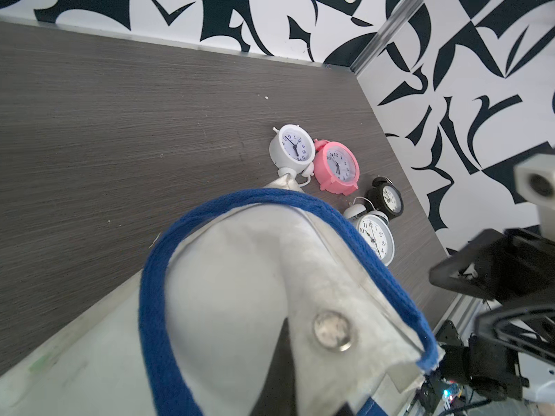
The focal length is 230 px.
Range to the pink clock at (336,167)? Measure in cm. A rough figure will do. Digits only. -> 51
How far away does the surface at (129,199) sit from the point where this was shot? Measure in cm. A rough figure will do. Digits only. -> 34
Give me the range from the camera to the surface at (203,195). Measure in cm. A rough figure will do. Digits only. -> 38
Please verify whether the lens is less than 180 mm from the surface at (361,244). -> yes
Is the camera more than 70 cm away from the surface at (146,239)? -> no
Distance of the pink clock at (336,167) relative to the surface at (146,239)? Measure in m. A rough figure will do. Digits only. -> 0.38
